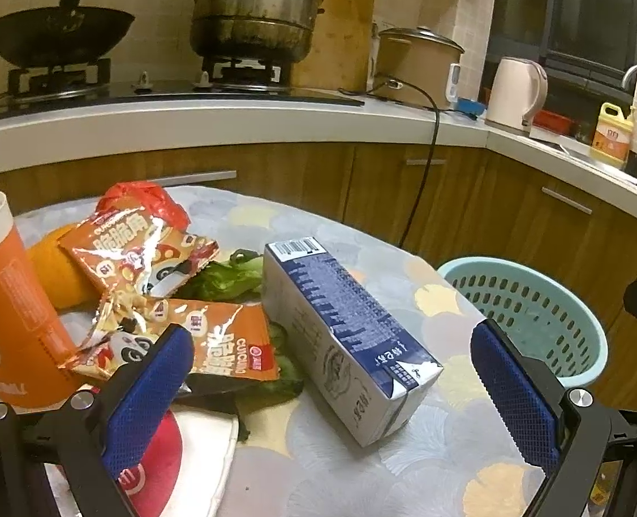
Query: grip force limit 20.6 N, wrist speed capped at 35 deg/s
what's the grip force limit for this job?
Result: 20.6 N
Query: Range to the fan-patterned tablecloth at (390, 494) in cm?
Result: 14.6
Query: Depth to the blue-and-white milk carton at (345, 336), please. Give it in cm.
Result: 17.4
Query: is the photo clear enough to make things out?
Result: yes, it's a bit soft but the main objects are easy to make out.
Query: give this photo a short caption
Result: gripper over a cluttered kitchen table
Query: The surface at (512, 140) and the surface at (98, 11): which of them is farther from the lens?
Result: surface at (512, 140)
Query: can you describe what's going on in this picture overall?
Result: a gripper with two blue-padded fingers is reaching over a round table in a kitchen. the table has a blue and white box, some shiny orange snack packets, leafy greens and an orange container on it. behind it there's a curved counter with wood-look cabinets, a stove with pots and a kettle.
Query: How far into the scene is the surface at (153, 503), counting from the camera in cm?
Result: 10.0
